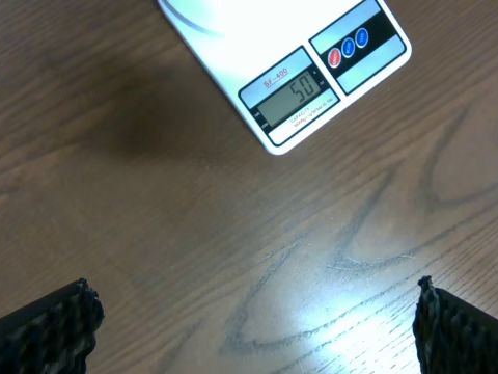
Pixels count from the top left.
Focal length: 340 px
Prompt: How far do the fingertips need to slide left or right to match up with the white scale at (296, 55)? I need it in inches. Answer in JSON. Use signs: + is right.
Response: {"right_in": 1.2}

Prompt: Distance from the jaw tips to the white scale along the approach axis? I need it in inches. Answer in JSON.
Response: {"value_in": 8.7}

